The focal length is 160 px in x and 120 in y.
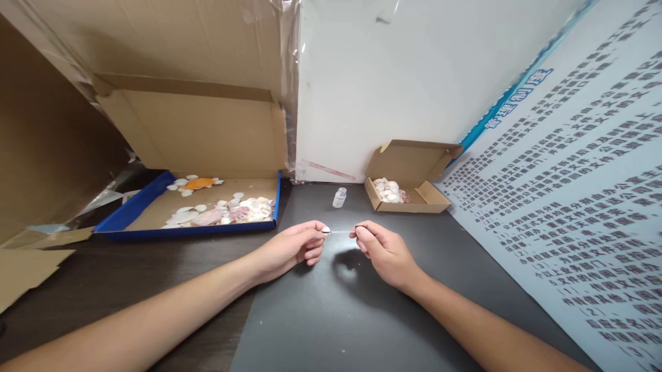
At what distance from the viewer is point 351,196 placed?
43.2 centimetres

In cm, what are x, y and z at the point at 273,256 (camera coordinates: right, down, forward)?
(-6.5, 11.8, 20.1)

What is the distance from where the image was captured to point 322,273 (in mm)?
251

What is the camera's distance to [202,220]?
287mm

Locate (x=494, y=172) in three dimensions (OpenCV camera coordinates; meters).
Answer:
(0.339, -0.031, 0.327)

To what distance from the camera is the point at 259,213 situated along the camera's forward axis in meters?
0.309

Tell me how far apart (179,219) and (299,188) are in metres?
0.253

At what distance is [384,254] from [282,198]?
27.1cm

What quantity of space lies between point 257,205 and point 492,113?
552 millimetres

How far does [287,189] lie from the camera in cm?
43.0

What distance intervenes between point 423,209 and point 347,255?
0.242 metres

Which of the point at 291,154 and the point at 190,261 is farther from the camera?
the point at 291,154

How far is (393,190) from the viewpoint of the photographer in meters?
0.360

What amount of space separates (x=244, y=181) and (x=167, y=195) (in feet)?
0.526

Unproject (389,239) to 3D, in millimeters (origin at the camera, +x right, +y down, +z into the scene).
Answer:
(87, 101, 223)

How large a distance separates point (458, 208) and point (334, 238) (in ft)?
1.051

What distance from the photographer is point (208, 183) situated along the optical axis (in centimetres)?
40.4

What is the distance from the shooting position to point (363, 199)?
1.401 ft

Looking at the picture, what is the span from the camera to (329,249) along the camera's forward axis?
0.940ft
